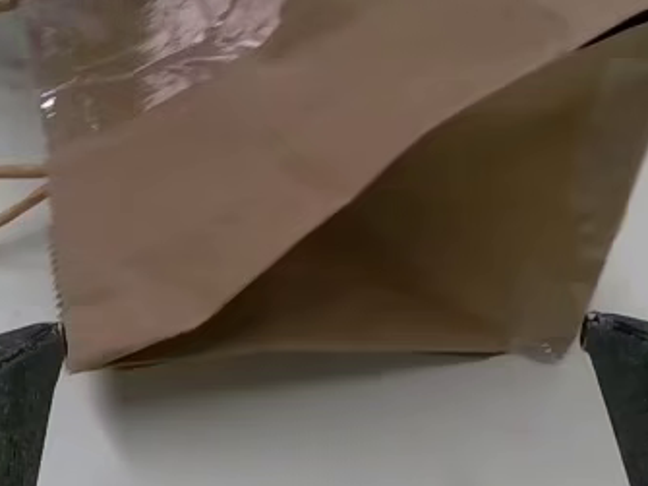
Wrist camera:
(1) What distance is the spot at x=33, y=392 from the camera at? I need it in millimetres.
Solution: Approx. 87 millimetres
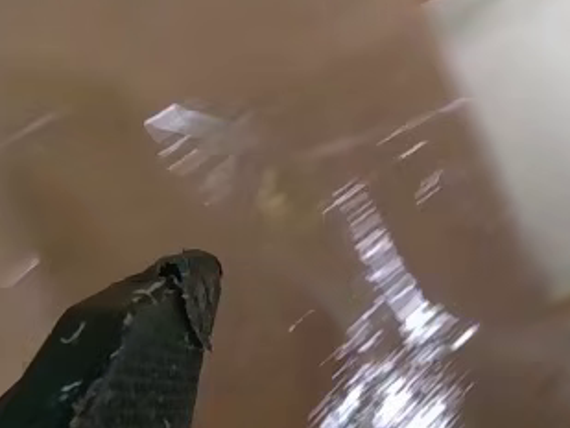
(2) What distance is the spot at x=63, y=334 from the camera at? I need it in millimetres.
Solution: Approx. 78 millimetres
